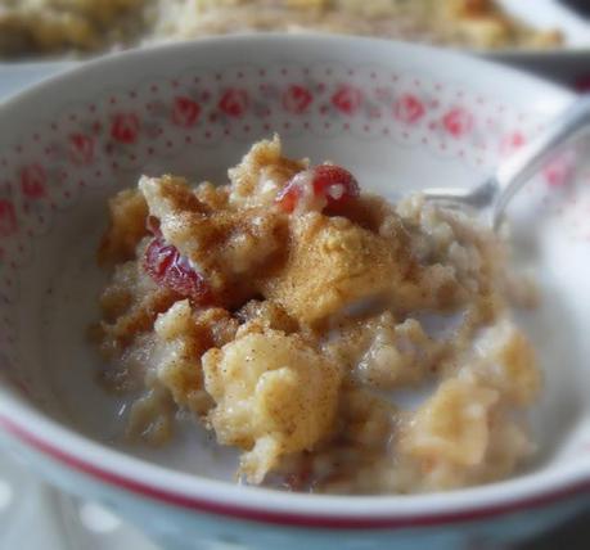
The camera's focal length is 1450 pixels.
How far back from the lens is the dried cranberry @ (320, 188)?
Options: 28.7 centimeters | 49.6 centimeters
28.7 centimeters
For this image, determine the depth of pixel (449, 158).
Options: 35.2 centimeters | 123.4 centimeters | 65.9 centimeters | 231.2 centimeters
35.2 centimeters
does the oatmeal porridge @ (318, 329) exceed 70 centimeters in distance from the camera
Options: Yes | No
No
How far from the camera would you say pixel (324, 300) is?
Options: 56.6 centimeters | 27.8 centimeters
27.8 centimeters
Of the two, pixel (244, 112) and pixel (306, 469), which is closest to the camera?
Options: pixel (244, 112) | pixel (306, 469)
pixel (306, 469)
